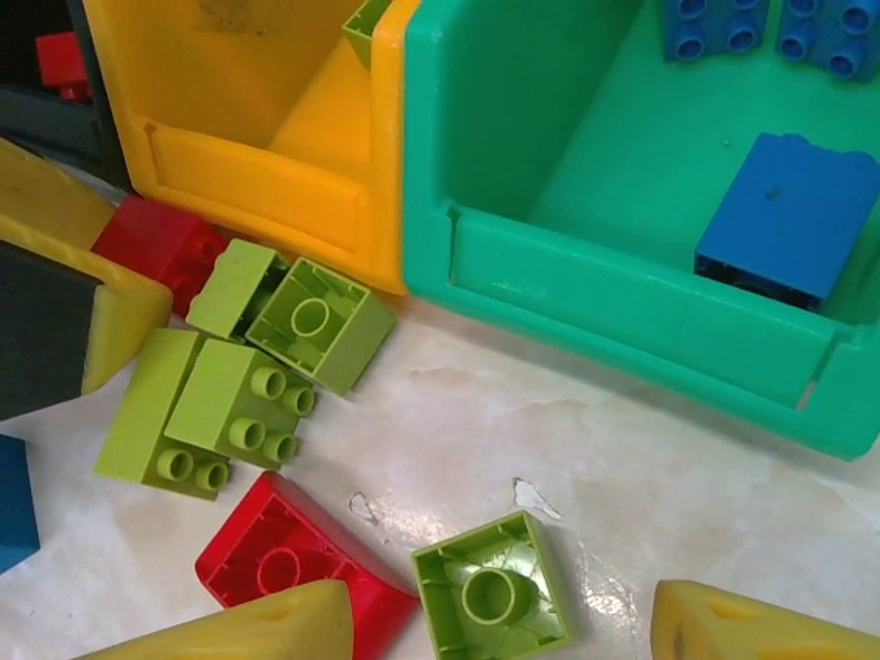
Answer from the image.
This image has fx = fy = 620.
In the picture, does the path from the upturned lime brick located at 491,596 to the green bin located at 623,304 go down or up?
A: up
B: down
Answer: A: up
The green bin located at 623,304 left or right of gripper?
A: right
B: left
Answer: A: right
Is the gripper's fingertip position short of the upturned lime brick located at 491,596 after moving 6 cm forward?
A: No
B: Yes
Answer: A: No
